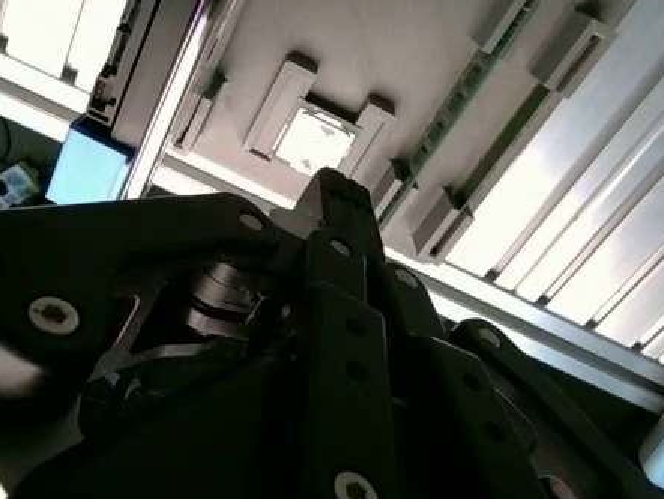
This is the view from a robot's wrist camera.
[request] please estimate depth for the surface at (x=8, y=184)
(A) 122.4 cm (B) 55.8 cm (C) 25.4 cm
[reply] (A)
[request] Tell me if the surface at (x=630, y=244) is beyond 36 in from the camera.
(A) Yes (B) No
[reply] (B)
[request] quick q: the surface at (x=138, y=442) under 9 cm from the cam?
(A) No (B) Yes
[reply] (B)
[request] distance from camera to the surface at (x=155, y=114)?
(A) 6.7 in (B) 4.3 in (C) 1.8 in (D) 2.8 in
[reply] (A)
